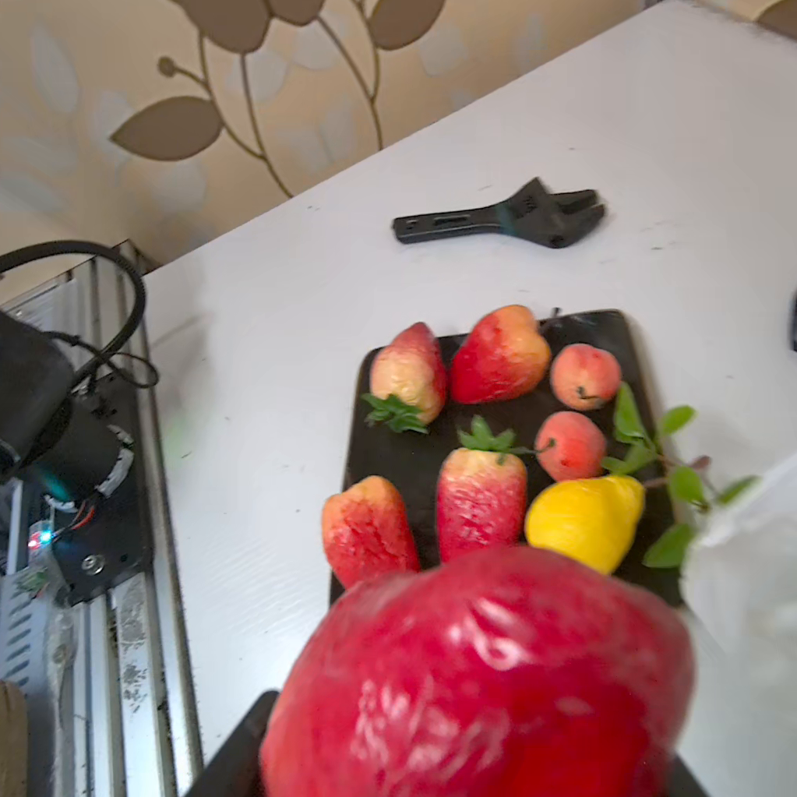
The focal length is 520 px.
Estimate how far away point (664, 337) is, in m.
0.38
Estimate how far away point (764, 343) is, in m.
0.36
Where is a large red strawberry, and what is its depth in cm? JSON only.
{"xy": [479, 715], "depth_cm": 6.0}
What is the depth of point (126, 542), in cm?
38.0
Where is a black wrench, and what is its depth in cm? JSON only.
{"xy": [505, 218], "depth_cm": 47.2}
